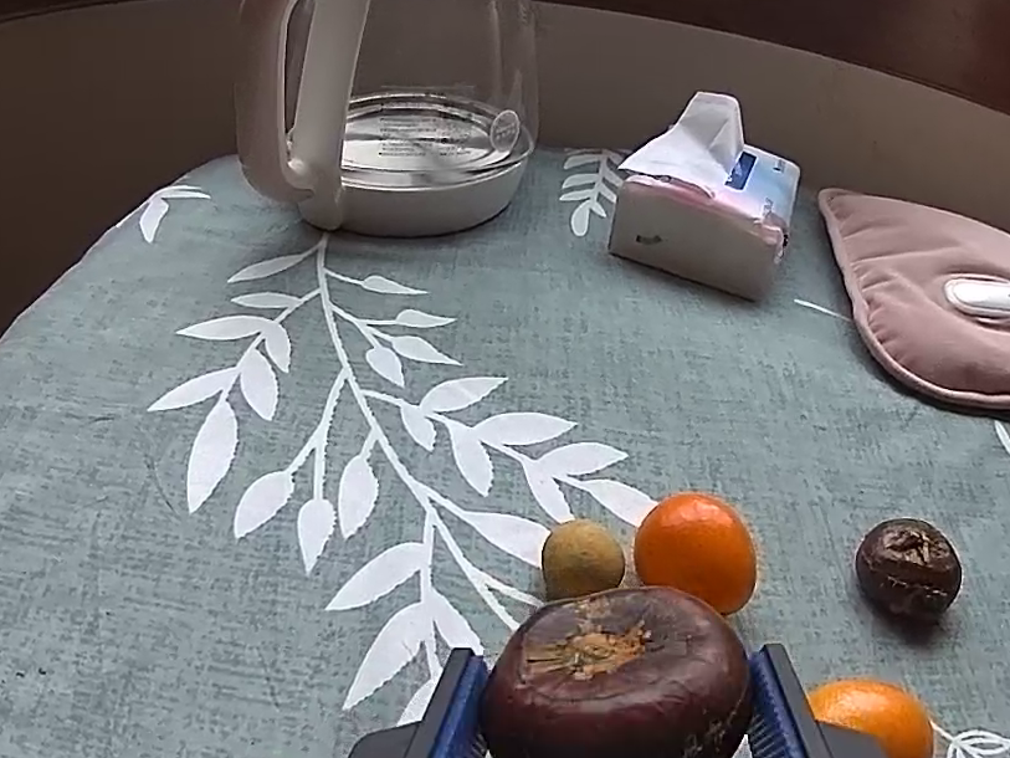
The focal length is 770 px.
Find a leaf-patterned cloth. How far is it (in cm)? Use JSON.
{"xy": [127, 645], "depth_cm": 18.5}
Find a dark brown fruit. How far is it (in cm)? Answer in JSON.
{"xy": [611, 708], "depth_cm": 9.7}
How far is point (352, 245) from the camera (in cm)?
38.0
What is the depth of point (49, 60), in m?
0.451
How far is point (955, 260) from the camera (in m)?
0.421
